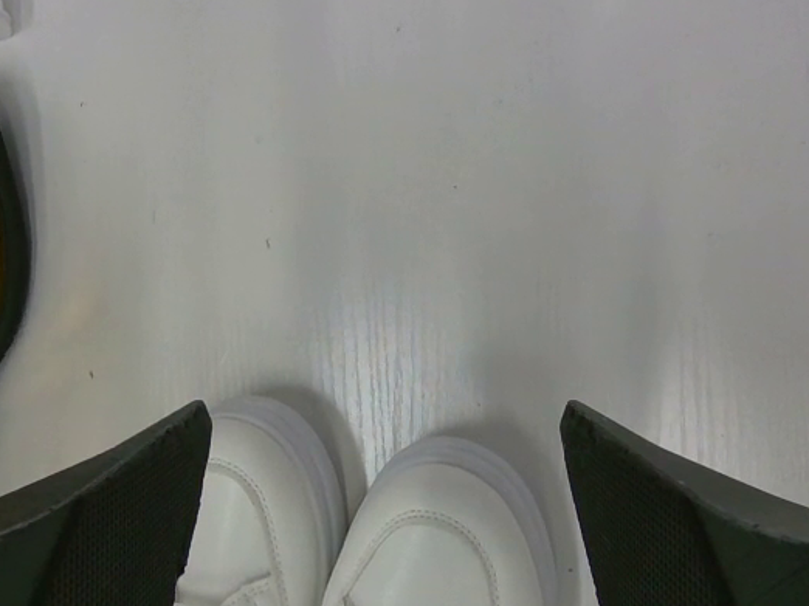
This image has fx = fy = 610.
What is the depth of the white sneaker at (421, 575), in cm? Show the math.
True span ≈ 8.0 cm
Edges: (337, 564), (555, 593)
Apparent span = √((555 - 337)² + (593 - 564)²) = 220 px
Depth = focal length · true span / apparent span = 610 · 8.0 / 220 = 22.2 cm
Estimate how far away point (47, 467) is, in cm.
31.8
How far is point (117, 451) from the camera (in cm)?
11.2
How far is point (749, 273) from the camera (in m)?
0.21
